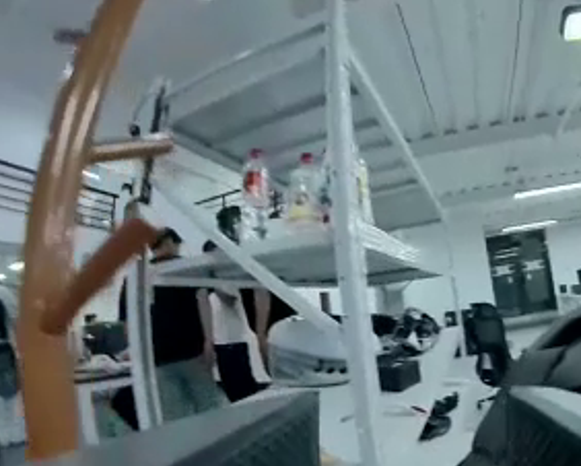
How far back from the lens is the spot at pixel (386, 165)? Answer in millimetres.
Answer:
1237 millimetres
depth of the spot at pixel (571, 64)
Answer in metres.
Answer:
1.595 metres
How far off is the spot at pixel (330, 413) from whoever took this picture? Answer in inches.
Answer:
29.6 inches
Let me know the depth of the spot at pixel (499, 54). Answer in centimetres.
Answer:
172.1 centimetres
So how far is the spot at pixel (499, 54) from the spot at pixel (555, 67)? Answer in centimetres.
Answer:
55.1 centimetres
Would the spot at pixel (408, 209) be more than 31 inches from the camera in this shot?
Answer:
Yes
